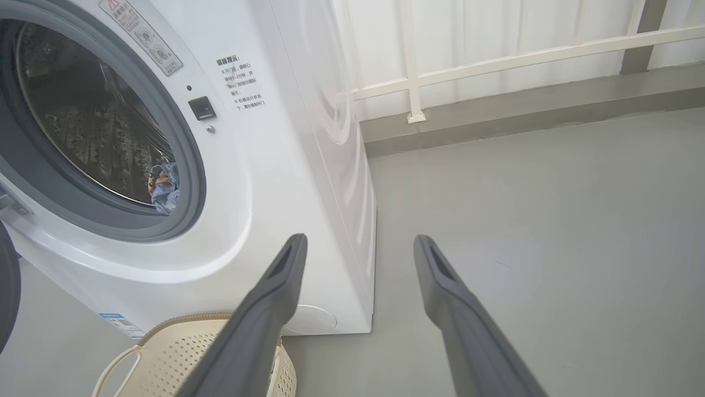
Of the point at <426, 137> and the point at <150, 348>, the shallower in depth is the point at <150, 348>.
Between the point at <88, 26> and the point at <575, 175>, the lens is nearest to the point at <88, 26>.
The range from the camera to the point at <581, 172> is 766 mm.
Between the point at <448, 304> and the point at <171, 252>, the lens is nearest to the point at <448, 304>.
